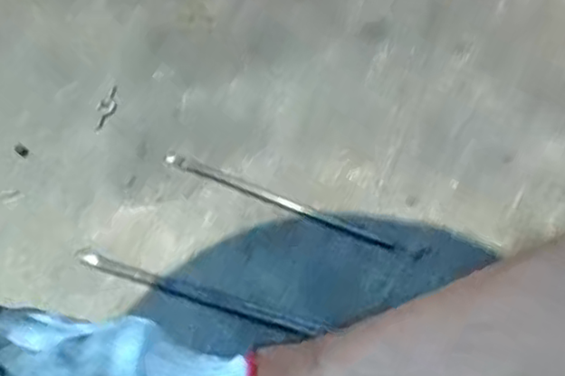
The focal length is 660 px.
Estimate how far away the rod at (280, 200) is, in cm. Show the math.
Edge pixels: (165, 157), (396, 248)
True size ≈ 24.7 cm
Size in pixels = √((396 − 165)² + (248 − 157)²) = 248 px
Depth = focal length × true size ÷ size in pixels = 660 × 24.7 ÷ 248 = 65.7 cm
